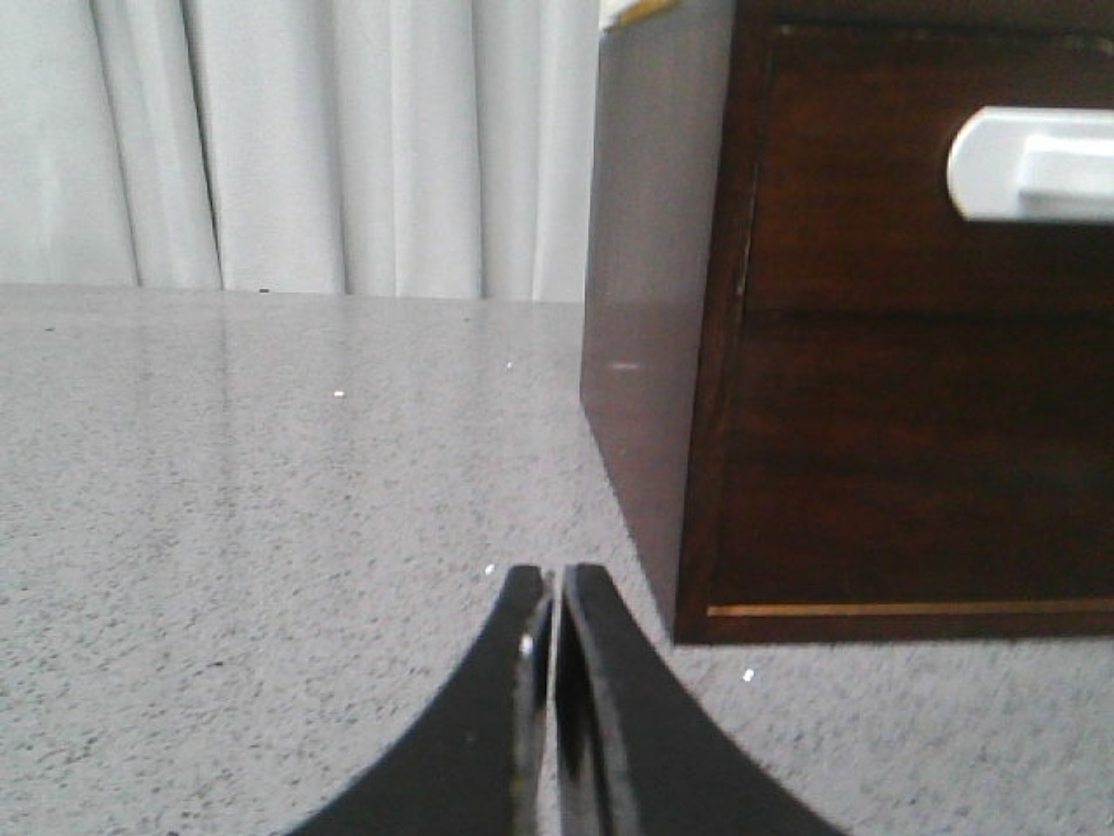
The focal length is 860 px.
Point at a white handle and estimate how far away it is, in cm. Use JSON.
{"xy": [1022, 164], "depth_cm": 24.8}
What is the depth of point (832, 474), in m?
0.281
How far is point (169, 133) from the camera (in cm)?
70.1
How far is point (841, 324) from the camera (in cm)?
26.5
